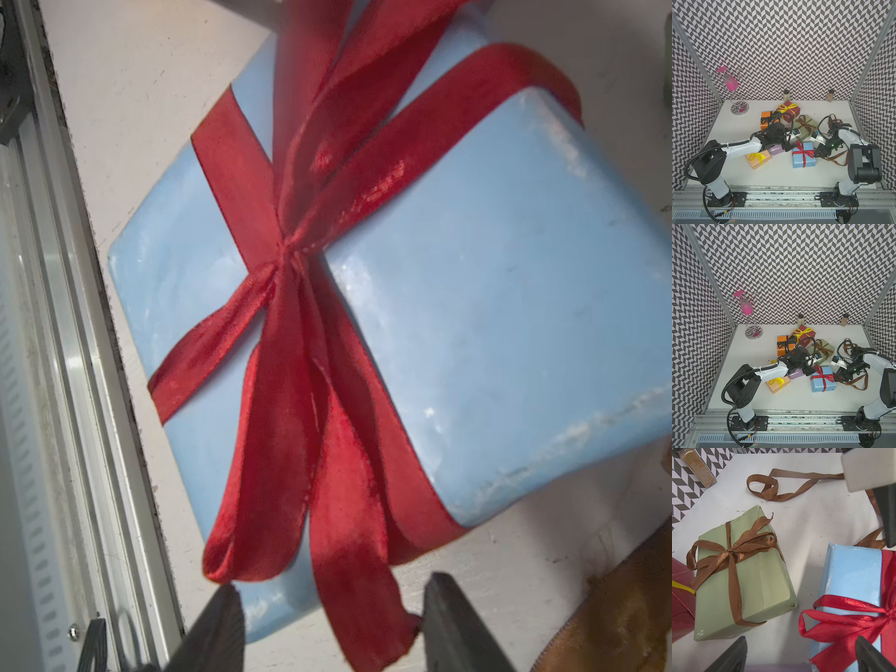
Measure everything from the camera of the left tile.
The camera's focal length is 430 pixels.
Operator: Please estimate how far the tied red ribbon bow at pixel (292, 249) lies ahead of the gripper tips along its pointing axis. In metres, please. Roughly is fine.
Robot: It's 0.05 m.
